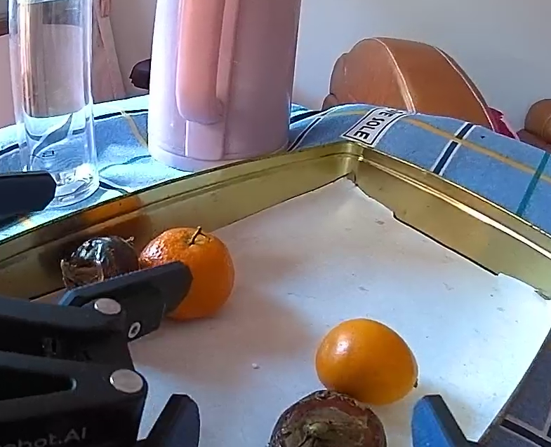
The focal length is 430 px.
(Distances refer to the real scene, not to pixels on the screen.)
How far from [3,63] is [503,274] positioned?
1581mm

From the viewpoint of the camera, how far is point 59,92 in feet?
0.90

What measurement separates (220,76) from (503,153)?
0.24 m

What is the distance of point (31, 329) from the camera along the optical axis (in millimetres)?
85

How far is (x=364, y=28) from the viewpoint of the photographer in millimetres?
2139

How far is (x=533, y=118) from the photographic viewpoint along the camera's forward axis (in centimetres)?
213.2

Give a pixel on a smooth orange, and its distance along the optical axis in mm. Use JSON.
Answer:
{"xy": [366, 360], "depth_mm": 151}

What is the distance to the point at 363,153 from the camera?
1.039 feet

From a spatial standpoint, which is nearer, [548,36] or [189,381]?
[189,381]

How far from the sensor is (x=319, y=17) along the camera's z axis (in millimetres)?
2134

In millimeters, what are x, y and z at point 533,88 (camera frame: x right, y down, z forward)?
(1496, -868, 2155)

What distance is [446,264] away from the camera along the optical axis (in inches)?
10.44

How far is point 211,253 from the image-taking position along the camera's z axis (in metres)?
0.19

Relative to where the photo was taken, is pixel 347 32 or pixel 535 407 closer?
pixel 535 407

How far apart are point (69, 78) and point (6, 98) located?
4.352 feet

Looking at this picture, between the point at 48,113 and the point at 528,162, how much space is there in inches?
15.00

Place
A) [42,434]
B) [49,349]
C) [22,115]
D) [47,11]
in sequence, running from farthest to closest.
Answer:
[22,115], [47,11], [49,349], [42,434]

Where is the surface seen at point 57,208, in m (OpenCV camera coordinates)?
(-0.167, -0.017, 0.302)
